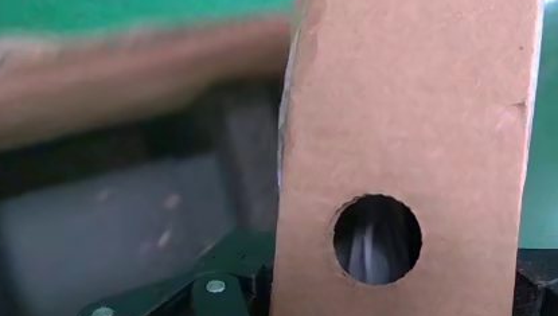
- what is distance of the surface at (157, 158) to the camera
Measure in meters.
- Close to 0.560m.
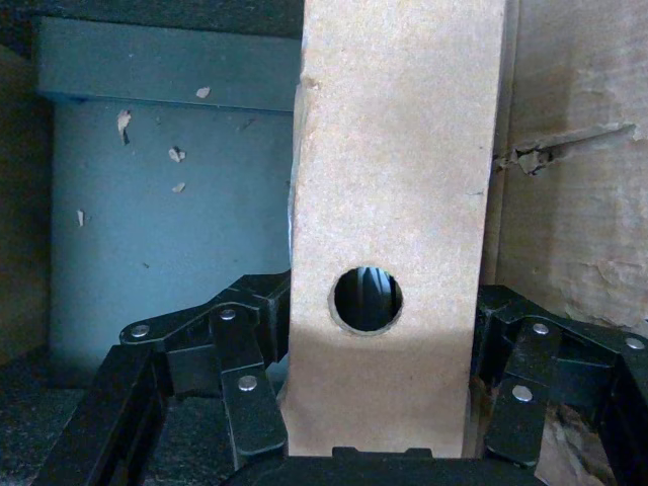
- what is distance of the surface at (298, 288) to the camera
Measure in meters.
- Close to 0.123m.
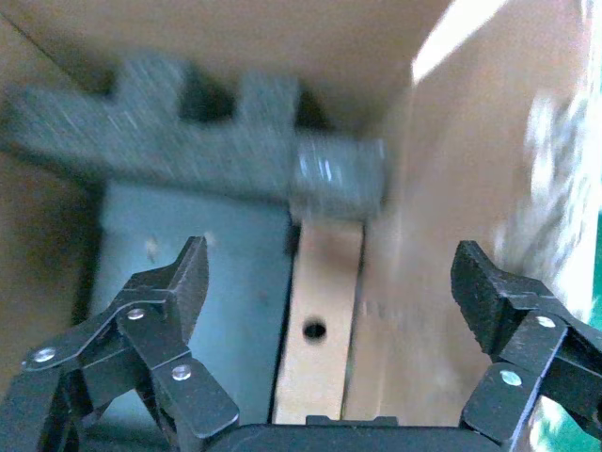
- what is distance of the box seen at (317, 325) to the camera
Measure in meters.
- Close to 0.322m.
